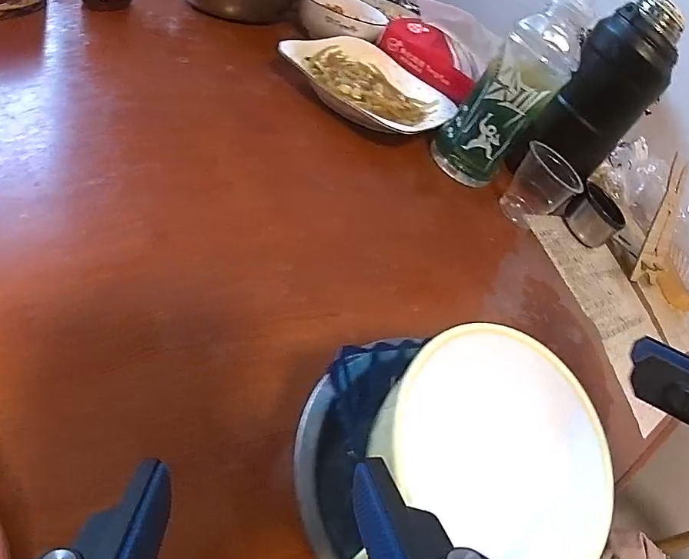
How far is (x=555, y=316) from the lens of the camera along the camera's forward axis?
39.8 centimetres

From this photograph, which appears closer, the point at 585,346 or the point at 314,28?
the point at 585,346

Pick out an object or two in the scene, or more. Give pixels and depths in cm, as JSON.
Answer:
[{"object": "round wooden table", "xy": [115, 194], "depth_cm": 26.9}, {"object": "food dish", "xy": [363, 80], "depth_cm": 48.0}, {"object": "metal plate", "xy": [316, 503], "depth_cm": 16.4}, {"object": "cream bowl", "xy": [501, 449], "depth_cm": 16.0}]

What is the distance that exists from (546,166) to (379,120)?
0.180 metres

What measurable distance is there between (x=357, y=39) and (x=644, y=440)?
520 millimetres

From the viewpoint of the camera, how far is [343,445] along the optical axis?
0.582ft

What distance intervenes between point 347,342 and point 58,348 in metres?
0.160

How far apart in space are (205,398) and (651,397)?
20.4 cm

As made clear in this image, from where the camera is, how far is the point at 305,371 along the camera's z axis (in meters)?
0.251

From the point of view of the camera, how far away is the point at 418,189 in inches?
16.30

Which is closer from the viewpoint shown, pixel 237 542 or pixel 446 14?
pixel 237 542

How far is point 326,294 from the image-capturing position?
29.1 cm

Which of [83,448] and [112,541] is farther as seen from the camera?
[83,448]

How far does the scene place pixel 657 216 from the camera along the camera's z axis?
0.503m

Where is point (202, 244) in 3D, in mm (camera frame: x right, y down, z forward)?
(-84, -22, 273)

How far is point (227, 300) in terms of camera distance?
0.256 meters

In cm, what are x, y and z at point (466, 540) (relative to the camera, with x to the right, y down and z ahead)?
(4.3, 8.2, 13.2)

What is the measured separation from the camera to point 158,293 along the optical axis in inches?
9.45
